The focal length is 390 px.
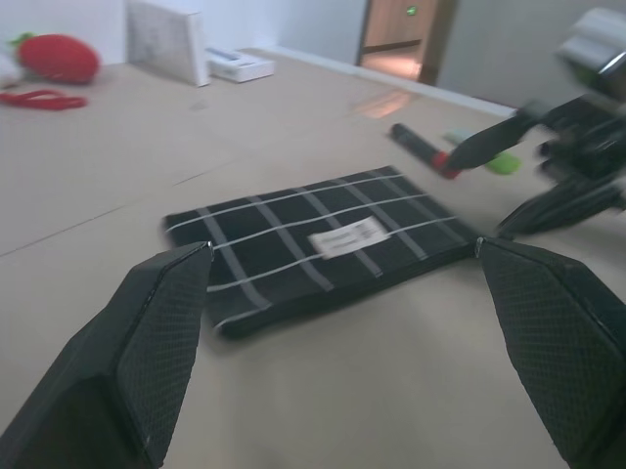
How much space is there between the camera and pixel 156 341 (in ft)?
0.219

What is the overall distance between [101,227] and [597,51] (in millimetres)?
319

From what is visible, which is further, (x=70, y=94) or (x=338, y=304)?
(x=70, y=94)

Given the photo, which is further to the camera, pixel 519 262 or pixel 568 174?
pixel 568 174

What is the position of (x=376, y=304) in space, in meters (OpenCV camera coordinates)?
(0.040, 0.043, 0.238)

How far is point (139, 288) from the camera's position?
6.9 cm

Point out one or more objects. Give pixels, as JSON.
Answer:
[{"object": "highlighter", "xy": [499, 162]}]

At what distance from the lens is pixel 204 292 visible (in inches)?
3.79

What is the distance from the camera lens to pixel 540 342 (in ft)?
0.244

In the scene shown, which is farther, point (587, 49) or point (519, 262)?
point (587, 49)

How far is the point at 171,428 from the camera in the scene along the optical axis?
0.072 meters

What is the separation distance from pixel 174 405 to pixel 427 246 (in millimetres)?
221

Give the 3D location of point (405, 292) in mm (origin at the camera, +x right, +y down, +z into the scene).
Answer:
(61, 37, 250)

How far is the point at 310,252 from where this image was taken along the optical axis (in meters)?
0.248

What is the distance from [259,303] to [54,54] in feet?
1.557

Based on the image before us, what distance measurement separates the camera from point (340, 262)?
24.3 centimetres

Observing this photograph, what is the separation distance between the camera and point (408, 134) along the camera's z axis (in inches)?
18.18

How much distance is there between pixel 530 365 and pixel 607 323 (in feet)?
0.072
